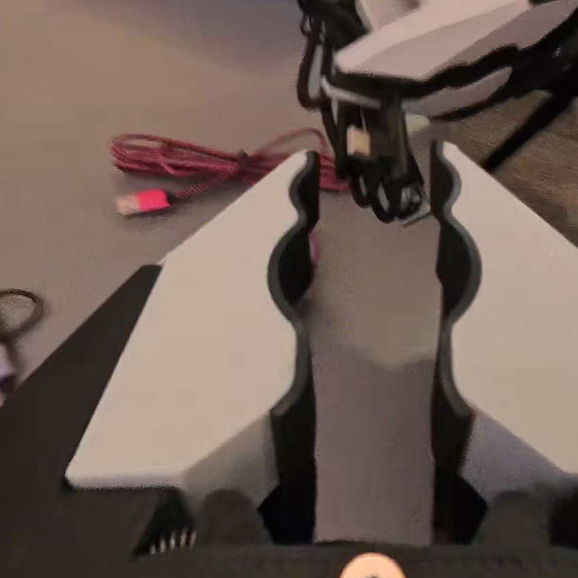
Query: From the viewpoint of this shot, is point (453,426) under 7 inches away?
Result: yes
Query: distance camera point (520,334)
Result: about 3.0 inches
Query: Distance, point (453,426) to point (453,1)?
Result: about 5.2 inches
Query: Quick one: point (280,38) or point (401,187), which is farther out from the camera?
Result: point (280,38)
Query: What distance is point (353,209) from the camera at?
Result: about 16.4 inches
